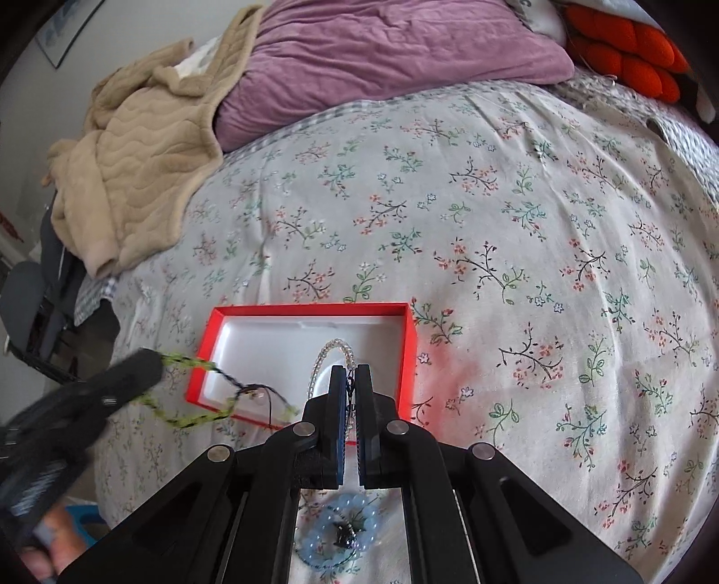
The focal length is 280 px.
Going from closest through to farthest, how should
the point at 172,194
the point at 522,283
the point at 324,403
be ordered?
the point at 324,403 → the point at 522,283 → the point at 172,194

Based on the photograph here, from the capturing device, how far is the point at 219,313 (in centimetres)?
24.1

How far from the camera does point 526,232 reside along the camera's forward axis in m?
0.214

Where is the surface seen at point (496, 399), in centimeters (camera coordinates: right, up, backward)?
(10.1, -6.7, -16.7)

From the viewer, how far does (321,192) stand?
314 mm

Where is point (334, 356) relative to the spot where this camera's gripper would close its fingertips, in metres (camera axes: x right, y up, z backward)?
(-0.014, -0.002, -0.072)

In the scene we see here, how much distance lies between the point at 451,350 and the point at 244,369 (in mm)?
168

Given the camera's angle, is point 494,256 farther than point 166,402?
No

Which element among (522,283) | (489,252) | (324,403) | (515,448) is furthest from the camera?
(489,252)

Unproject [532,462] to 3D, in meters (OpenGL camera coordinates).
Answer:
(0.121, -0.108, -0.134)

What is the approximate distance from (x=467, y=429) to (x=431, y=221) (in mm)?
193

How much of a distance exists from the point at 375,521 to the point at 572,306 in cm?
22.6

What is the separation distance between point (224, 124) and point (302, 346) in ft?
1.819

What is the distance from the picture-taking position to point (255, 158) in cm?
39.7

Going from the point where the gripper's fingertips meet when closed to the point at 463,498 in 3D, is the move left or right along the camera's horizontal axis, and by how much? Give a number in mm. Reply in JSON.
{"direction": "right", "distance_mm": 30}

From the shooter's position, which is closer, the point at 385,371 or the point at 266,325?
the point at 385,371

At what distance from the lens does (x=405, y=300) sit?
23.6 centimetres

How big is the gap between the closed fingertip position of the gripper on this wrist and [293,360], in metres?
0.090

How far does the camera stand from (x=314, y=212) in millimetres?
315

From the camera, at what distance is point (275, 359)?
8.31 inches

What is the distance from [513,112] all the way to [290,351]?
395 mm

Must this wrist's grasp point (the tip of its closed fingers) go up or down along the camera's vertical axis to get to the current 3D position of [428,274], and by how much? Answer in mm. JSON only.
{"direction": "up", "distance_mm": 62}

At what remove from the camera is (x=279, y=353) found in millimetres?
213

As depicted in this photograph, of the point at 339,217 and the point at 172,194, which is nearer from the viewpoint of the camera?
the point at 339,217

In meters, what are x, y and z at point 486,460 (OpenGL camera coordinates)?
(0.037, -0.043, -0.061)

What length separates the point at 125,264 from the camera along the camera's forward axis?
0.487 meters

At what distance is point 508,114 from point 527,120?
0.028 meters
